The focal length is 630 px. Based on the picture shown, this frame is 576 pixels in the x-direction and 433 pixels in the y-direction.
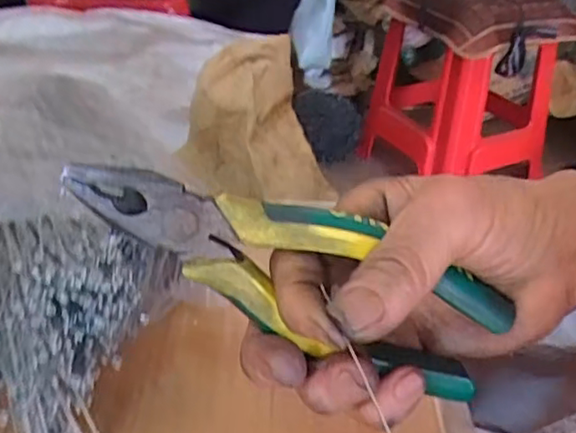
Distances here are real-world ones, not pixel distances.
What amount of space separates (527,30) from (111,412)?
1460mm

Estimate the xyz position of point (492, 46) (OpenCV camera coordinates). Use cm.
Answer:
(47.3, -39.3, 140.3)

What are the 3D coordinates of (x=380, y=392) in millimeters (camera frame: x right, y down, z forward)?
(32, 61, 216)

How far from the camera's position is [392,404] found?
21.6 cm

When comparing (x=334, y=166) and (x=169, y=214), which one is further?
(x=334, y=166)

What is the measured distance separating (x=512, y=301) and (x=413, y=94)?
163.9cm

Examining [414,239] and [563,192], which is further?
[563,192]

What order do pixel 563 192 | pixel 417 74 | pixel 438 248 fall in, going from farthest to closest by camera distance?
pixel 417 74
pixel 563 192
pixel 438 248

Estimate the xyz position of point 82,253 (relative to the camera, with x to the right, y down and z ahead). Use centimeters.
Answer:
(-7.8, 1.4, 25.3)

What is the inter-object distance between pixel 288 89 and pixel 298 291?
32.4 cm

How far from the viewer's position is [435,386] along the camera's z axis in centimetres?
22.5

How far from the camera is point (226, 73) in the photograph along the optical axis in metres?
0.490

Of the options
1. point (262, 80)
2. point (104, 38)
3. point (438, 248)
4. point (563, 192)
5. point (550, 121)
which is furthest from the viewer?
point (550, 121)

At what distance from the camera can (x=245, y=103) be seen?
0.463 meters

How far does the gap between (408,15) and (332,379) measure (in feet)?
5.391

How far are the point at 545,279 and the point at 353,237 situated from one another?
76mm

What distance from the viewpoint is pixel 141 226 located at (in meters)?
0.211

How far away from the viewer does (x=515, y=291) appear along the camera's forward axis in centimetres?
22.5

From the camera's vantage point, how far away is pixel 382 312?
0.192 meters

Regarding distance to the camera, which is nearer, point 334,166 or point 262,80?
point 262,80

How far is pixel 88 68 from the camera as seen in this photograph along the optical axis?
0.559 meters

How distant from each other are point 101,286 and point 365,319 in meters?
0.112

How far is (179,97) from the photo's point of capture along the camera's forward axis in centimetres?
53.6
